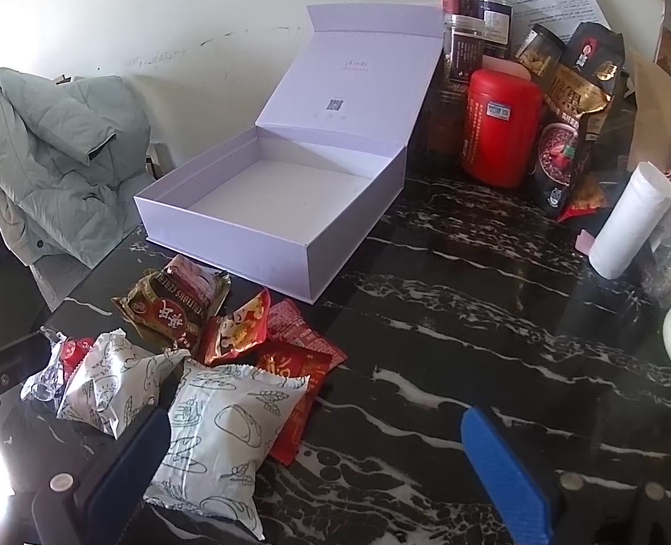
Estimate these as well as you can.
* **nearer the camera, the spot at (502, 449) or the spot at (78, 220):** the spot at (502, 449)
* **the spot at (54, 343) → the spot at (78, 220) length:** 50 cm
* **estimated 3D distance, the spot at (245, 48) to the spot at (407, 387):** 76 cm
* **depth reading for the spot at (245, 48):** 64 cm
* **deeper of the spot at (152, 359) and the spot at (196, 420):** the spot at (152, 359)
